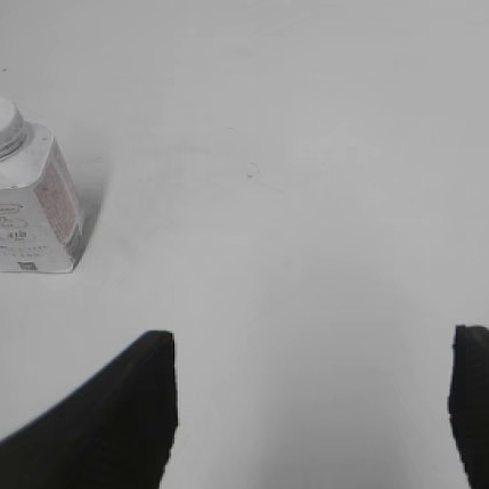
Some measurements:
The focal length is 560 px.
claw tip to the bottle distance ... 29 cm
